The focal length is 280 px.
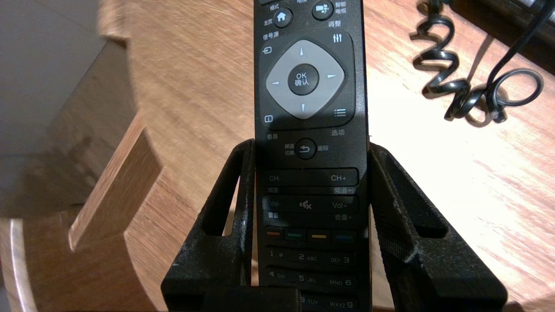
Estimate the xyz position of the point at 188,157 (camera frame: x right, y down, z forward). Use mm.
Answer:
(-59, 1, 181)

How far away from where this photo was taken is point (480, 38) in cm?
15.2

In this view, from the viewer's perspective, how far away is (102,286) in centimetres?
27.2

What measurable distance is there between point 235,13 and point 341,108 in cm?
13.2

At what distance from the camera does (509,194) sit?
0.476 ft

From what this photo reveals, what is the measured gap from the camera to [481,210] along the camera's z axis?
0.148m

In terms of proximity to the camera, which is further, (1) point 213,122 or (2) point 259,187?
(1) point 213,122

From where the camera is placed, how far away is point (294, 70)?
91 mm

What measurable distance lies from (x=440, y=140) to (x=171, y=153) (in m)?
0.163

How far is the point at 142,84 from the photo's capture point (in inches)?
7.51

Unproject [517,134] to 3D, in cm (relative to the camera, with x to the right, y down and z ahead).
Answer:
(12.5, -1.2, 14.6)

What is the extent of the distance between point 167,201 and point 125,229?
0.196 feet

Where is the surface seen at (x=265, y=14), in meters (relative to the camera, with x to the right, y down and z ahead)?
(-0.005, -0.049, 0.097)

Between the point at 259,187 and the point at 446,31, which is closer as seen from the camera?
the point at 259,187

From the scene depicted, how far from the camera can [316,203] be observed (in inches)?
3.51

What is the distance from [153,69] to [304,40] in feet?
0.454

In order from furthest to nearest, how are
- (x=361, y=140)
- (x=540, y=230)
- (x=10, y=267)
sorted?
(x=10, y=267)
(x=540, y=230)
(x=361, y=140)

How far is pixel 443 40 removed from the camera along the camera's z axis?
156 mm

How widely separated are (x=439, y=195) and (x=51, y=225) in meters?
0.311

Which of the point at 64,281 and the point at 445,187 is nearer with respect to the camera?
the point at 445,187

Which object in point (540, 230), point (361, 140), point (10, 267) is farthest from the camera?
point (10, 267)

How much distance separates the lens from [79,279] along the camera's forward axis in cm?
25.7

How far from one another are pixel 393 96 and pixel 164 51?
0.151 metres
